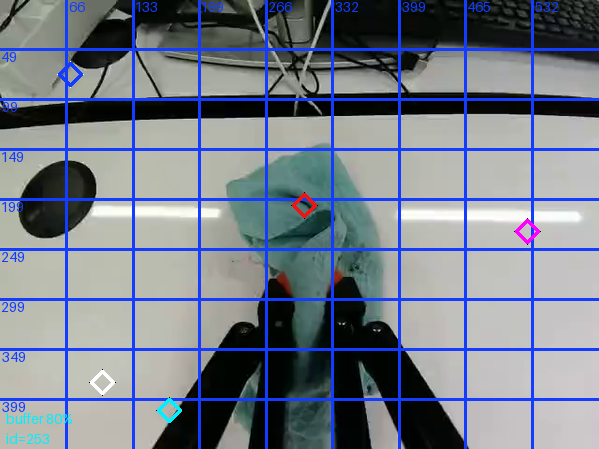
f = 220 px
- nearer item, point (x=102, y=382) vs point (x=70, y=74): point (x=102, y=382)
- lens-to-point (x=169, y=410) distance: 181 mm
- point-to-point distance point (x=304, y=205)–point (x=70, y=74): 359 mm
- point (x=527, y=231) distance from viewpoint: 223 mm
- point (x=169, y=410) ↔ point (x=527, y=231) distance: 372 mm
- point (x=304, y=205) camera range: 179 mm
